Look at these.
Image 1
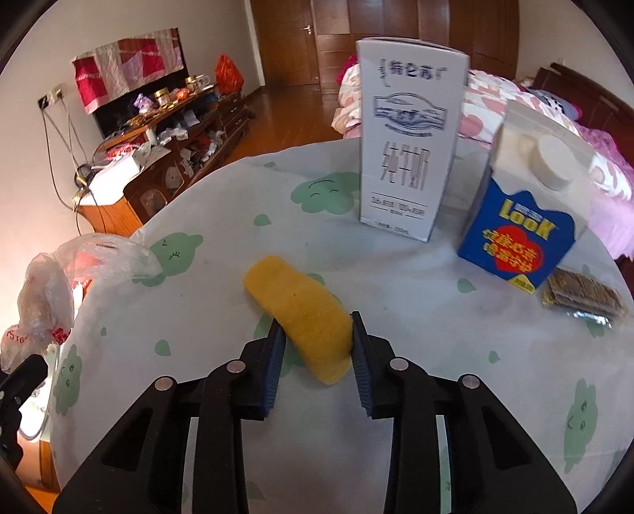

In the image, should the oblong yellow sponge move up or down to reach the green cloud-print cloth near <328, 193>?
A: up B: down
A
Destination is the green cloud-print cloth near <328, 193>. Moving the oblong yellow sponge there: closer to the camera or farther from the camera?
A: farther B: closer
A
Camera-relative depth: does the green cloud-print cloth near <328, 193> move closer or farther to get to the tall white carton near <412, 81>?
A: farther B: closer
B
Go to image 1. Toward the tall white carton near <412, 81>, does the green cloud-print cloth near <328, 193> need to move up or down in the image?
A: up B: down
A
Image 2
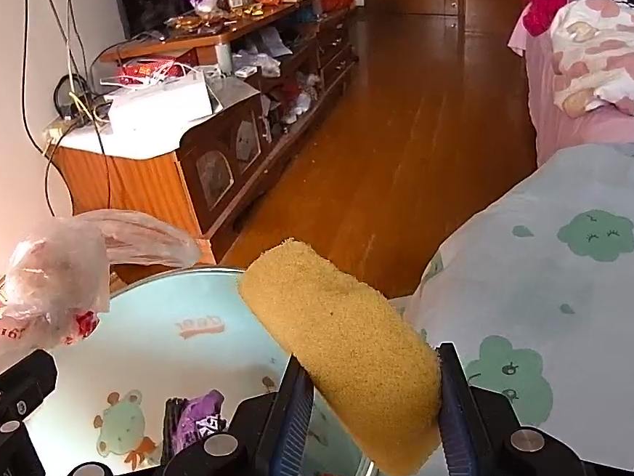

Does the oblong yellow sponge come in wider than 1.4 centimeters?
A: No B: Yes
B
